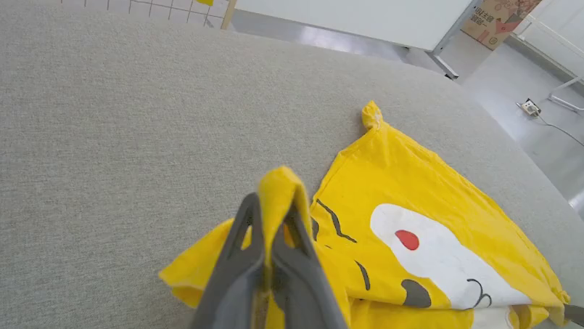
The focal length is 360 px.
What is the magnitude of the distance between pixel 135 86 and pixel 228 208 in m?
0.139

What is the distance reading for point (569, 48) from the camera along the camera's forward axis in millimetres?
3129

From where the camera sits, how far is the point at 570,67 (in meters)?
3.190

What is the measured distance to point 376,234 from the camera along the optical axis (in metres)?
0.293

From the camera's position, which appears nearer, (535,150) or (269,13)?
(269,13)

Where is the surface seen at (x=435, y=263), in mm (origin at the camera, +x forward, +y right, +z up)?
(299, 118, -82)

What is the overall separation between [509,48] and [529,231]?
10.609ft

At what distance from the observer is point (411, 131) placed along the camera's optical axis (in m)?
0.477

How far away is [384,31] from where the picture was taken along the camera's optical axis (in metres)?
1.518

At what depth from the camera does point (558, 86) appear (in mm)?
2931

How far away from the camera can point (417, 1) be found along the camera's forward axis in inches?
57.28

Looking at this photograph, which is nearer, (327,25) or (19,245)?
(19,245)

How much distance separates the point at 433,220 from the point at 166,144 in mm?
250

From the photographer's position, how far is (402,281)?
0.878 ft

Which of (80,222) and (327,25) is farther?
(327,25)

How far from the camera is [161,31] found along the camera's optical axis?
38.0 cm

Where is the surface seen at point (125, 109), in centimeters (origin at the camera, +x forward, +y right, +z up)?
(27.1, -13.2, 4.4)

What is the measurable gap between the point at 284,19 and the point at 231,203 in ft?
3.664

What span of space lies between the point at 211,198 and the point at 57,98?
0.139 m

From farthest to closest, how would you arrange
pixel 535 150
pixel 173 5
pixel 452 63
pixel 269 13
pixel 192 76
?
pixel 452 63
pixel 535 150
pixel 269 13
pixel 173 5
pixel 192 76

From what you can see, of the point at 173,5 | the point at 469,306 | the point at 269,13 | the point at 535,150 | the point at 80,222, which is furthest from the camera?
the point at 535,150

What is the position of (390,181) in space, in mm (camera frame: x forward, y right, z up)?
(366, 99, -17)

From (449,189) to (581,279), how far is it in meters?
0.245
